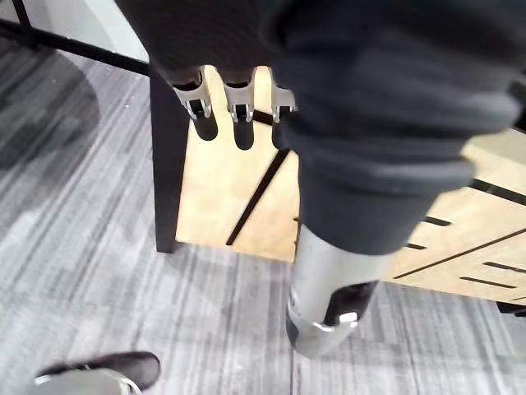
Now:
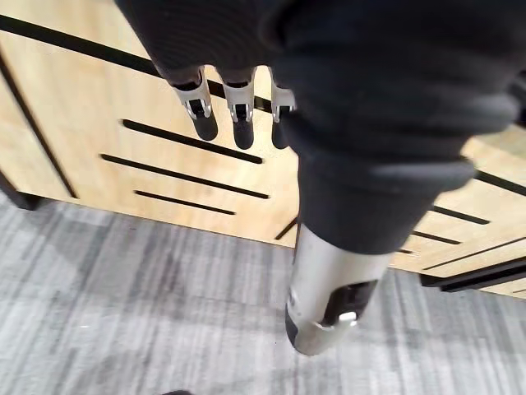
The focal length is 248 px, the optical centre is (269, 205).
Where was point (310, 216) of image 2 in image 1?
on the gripper
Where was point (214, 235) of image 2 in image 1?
hidden
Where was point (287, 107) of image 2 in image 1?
on the gripper
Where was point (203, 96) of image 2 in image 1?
on the gripper
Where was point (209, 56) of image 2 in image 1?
on the gripper
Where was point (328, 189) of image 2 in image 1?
on the gripper
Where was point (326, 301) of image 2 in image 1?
on the gripper
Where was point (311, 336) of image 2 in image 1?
on the gripper
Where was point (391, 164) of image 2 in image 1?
on the gripper
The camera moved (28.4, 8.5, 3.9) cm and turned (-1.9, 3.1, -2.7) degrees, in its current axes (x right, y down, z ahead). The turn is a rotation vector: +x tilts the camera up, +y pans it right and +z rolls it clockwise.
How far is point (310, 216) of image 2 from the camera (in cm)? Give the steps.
Match in image 1: it moves with the camera, so can't triangulate
Depth ≈ 7.1 cm
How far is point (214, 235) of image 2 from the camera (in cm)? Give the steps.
Match in image 1: hidden, so can't triangulate
Depth ≈ 72.8 cm
